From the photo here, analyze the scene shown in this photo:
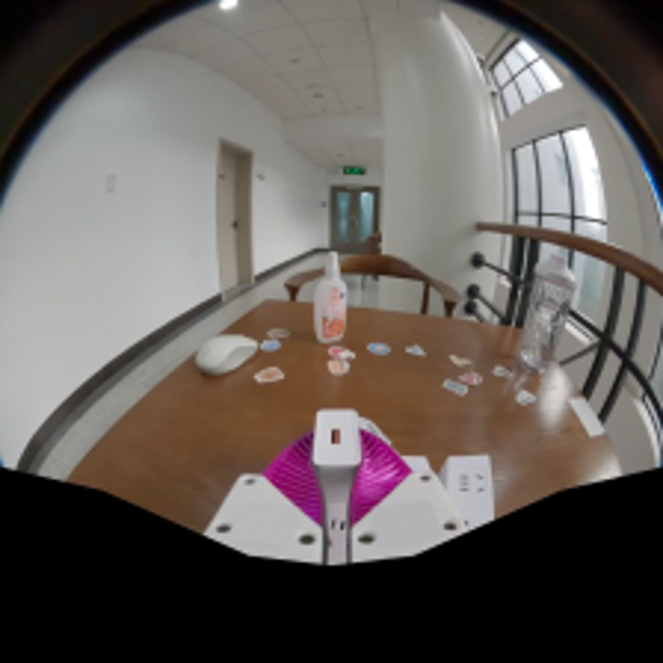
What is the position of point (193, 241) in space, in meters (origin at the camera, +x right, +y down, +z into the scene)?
(-1.461, -0.946, 2.343)

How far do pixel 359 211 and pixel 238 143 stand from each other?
4701mm

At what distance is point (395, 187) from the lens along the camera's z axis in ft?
4.558

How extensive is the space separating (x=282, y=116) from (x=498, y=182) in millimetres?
4471

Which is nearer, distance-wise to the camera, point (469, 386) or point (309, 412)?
point (309, 412)

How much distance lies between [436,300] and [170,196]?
2426mm

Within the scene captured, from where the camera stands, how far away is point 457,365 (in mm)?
383

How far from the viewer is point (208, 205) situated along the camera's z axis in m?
2.455

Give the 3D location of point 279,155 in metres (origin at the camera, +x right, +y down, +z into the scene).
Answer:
(-0.983, -3.294, 3.979)

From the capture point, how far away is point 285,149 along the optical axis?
4.162 m

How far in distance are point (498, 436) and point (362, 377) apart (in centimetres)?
20.2

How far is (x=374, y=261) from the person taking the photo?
1.080m

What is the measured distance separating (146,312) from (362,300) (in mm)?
2467

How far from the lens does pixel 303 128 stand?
12.695 ft

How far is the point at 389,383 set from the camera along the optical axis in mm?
342

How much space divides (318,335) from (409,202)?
1265mm

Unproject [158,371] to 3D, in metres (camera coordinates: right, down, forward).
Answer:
(-1.305, 0.306, 1.608)

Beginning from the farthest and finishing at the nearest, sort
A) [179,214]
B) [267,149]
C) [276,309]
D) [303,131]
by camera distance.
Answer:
[303,131], [267,149], [179,214], [276,309]

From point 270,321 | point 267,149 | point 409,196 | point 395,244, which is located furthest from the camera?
point 267,149

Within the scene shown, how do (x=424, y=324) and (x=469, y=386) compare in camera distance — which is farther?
(x=424, y=324)

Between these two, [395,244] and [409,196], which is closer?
[409,196]

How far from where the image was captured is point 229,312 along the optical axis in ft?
9.128

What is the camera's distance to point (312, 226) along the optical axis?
6.655 metres
